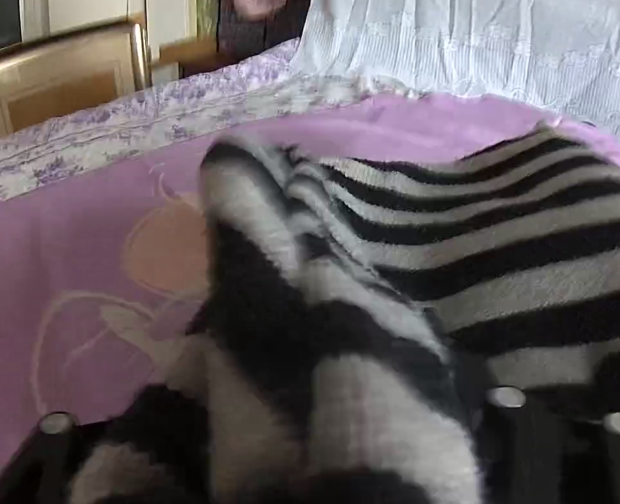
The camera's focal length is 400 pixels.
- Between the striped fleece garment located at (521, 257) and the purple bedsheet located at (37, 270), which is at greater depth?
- It's the purple bedsheet.
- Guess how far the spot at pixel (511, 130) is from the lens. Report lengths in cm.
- The spot at pixel (511, 130) sits about 60.4 cm away.
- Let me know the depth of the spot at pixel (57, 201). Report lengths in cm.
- The camera is 36.4 cm from the spot at pixel (57, 201).
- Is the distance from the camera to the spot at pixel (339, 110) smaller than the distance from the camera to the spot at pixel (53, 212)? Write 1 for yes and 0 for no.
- 0
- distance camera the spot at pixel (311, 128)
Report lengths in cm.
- 55.9 cm or so.
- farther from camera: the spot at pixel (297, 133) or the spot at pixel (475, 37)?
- The spot at pixel (475, 37) is the more distant one.
